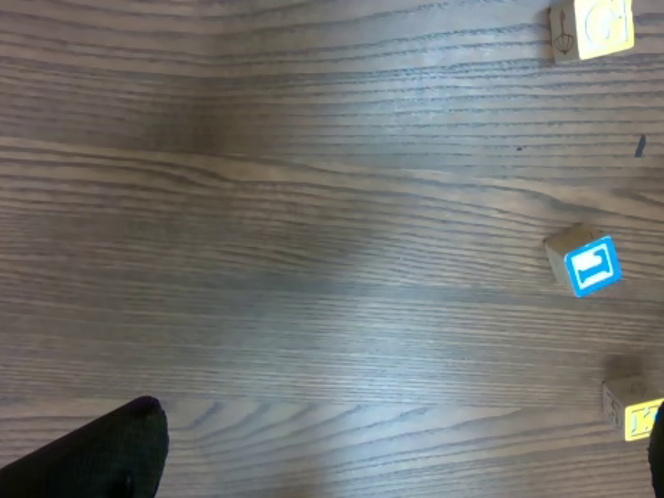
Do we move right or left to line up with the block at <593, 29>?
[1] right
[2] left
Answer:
[1] right
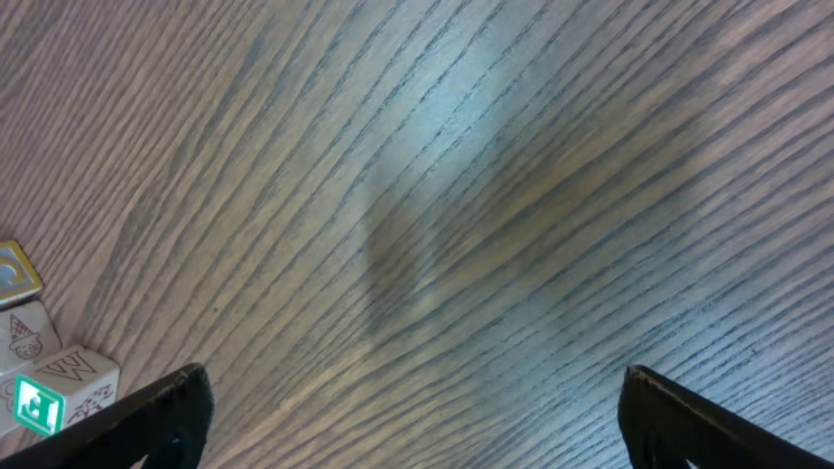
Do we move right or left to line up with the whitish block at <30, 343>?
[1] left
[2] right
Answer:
[1] left
